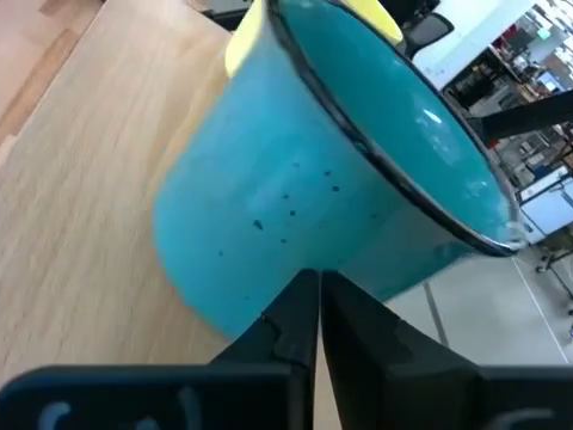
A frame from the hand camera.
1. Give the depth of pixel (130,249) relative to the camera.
The depth is 18.9 cm.
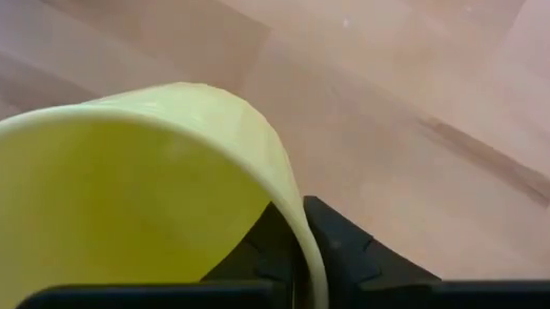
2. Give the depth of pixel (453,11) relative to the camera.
The depth is 18.9 cm.
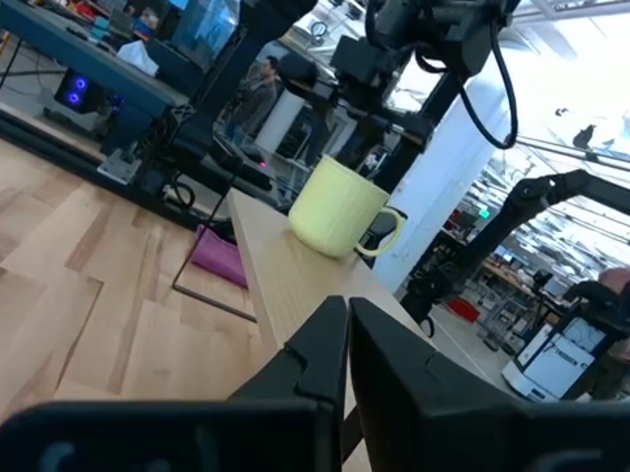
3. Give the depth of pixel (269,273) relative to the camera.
The depth is 31.2 cm.
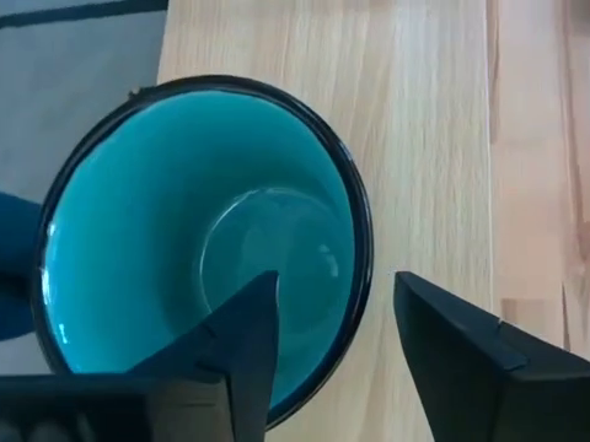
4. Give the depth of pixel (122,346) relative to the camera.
The depth is 14.0 cm.
